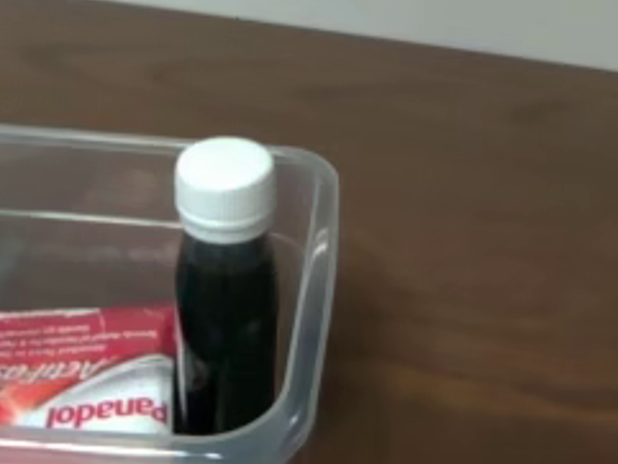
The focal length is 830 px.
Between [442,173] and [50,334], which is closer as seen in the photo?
[50,334]

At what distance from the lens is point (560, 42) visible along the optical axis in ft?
1.886

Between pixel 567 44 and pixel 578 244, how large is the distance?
0.223 metres

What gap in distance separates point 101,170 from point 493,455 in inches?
6.84

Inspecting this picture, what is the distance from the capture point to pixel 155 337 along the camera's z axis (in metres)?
0.299

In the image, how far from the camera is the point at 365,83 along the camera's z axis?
1.795 feet

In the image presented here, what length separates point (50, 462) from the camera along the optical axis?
20.8cm

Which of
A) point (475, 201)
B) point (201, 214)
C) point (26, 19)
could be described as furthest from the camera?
point (26, 19)

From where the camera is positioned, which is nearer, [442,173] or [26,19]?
[442,173]

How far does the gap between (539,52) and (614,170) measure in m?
0.151

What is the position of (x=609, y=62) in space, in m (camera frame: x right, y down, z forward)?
(0.217, -0.122, 0.575)

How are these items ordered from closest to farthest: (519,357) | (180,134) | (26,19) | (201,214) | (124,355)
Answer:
(201,214), (124,355), (519,357), (180,134), (26,19)

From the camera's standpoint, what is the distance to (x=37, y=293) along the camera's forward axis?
33.1cm

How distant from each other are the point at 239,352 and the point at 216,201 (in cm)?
5.0

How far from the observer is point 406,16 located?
0.594 m

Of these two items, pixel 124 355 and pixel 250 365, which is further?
pixel 124 355

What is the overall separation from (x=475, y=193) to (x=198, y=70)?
214mm

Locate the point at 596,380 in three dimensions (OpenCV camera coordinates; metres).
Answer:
(0.117, 0.060, 0.336)

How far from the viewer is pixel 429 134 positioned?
1.624 ft

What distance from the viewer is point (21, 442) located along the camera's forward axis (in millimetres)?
206

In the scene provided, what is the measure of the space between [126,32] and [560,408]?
416 millimetres

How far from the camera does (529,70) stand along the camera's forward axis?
1.874 ft

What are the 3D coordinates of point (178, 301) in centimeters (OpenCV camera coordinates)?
(-4.0, 2.1, 26.7)
